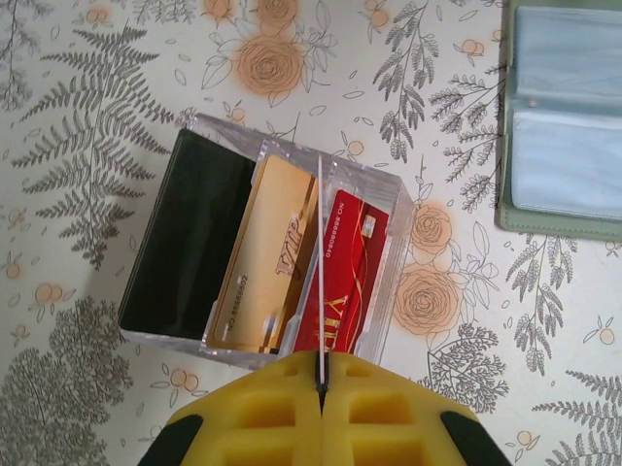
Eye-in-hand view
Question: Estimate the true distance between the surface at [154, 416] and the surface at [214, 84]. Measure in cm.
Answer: It comes to 20.2 cm.

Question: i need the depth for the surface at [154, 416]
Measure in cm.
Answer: Approximately 21.2 cm.

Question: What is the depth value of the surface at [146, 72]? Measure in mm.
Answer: It's 243 mm away.

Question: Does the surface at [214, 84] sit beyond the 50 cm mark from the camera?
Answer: no

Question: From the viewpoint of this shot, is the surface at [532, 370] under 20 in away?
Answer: yes

